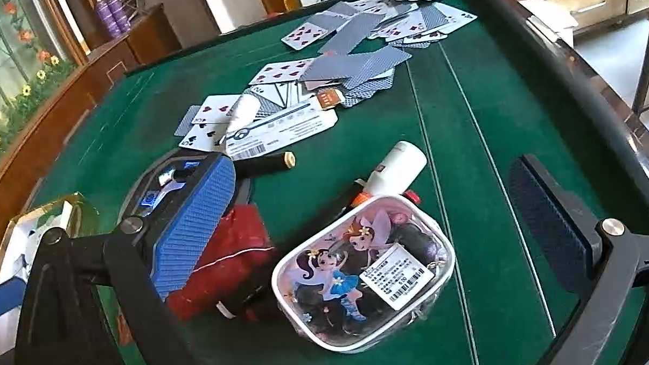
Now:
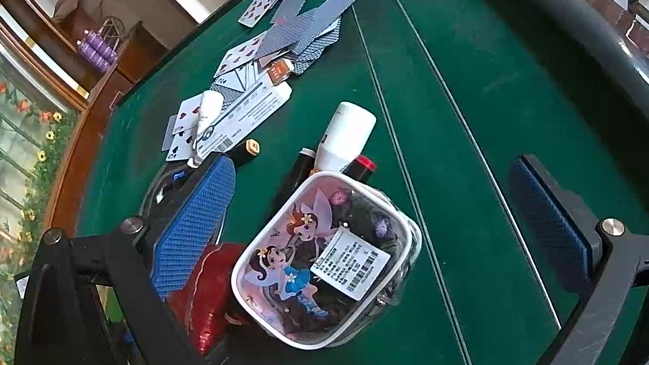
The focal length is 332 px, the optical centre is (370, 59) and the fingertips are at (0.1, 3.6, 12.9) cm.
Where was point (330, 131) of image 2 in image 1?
[387, 163]
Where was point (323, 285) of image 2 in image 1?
[368, 292]
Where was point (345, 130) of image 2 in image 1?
[400, 165]
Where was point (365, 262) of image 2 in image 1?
[411, 277]
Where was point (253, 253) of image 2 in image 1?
[302, 253]
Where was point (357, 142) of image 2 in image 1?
[408, 178]
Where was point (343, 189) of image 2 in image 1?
[404, 211]
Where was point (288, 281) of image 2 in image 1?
[335, 283]
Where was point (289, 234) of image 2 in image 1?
[344, 242]
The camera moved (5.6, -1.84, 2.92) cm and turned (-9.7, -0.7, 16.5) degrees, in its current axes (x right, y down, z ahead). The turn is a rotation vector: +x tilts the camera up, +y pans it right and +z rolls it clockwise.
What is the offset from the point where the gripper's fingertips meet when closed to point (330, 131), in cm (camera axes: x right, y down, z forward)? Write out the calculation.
In image 1: (387, 163)
Lens distortion: small
With the camera's turn undone = (387, 163) rotated by (9.7, 0.7, -16.5) degrees = (410, 95)
Shift in x = 410 - 330 = 80 px
Pixels from centre = 410 - 370 = 40 px
Depth = (focal length × move right - pixels from centre × move ahead) / shift = (332 × 5.6 - 40 × 2.92) / 80 = (1859.2 - 116.8) / 80 = 1742.4 / 80 = 21.8 cm
Right of the camera ≈ -2.7 cm
Down from the camera ≈ 4.9 cm
From the fingertips = (right, down, depth) - fingertips = (-2.7, 4.9, 21.8) - (0.1, 3.6, 12.9) = (-2.8, 1.3, 8.9) cm
Is that point where the fingertips would close? no
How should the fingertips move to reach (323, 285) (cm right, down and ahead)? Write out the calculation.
In image 1: (368, 292)
Lens distortion: too large to triangulate
Depth ≈ 13.5 cm
Right of the camera ≈ -2.3 cm
Down from the camera ≈ 11.2 cm
From the fingertips = (right, down, depth) - fingertips = (-2.3, 11.2, 13.5) - (0.1, 3.6, 12.9) = (-2.4, 7.6, 0.6) cm
Is that point where the fingertips would close? no
